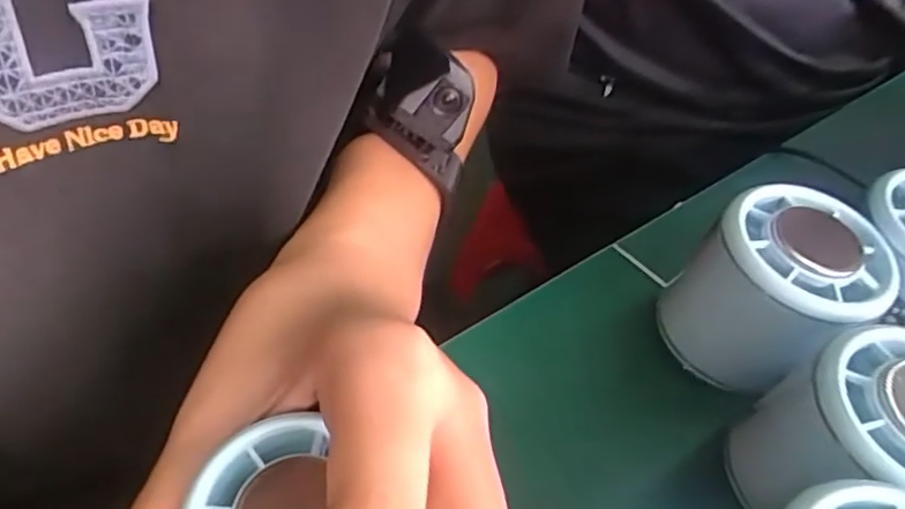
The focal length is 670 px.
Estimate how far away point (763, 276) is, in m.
0.220
